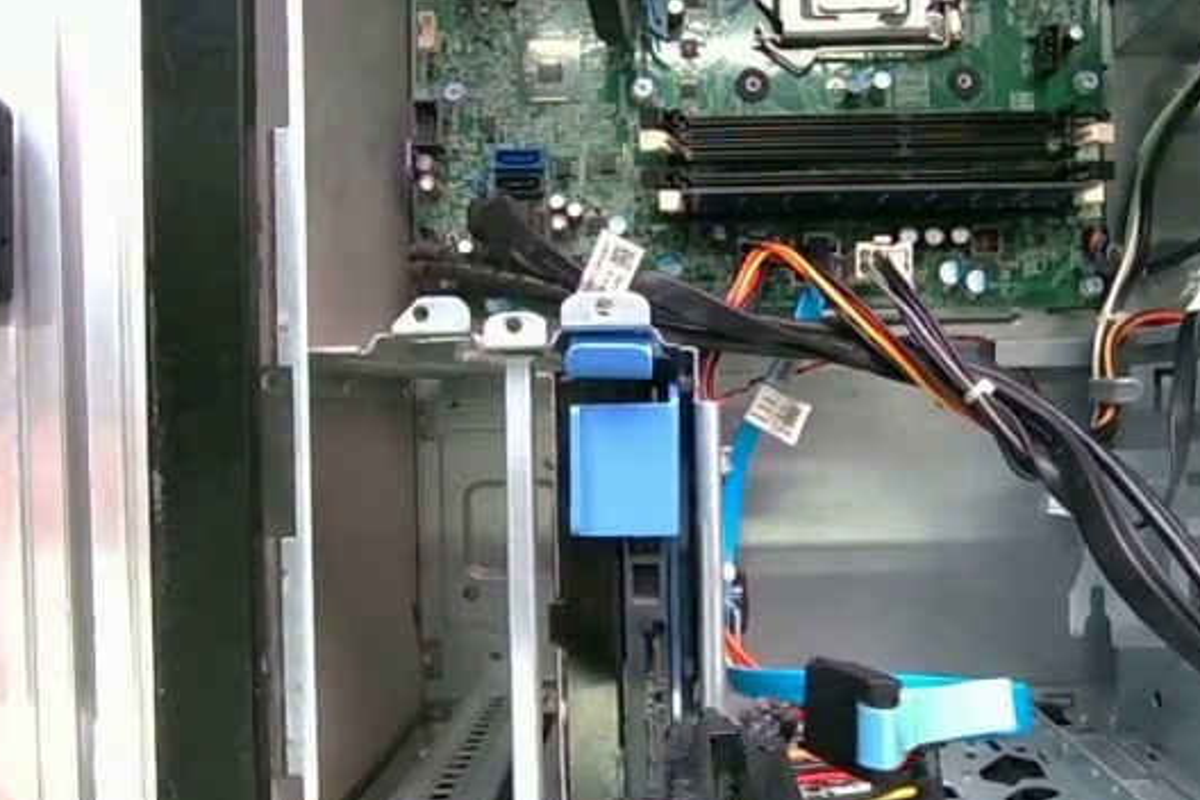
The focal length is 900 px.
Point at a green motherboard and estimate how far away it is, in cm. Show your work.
Position in the image: (521, 78)
Endpoints: (417, 80), (1103, 80)
Size in the image = 1103 - 417 = 686 px
Real size: about 24.2 cm
Distance = focal length * real size / size in the image = 900 * 24.2 / 686 = 31.7 cm
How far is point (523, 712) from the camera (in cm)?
18.0
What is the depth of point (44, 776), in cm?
33.5
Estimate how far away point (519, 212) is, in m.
0.267
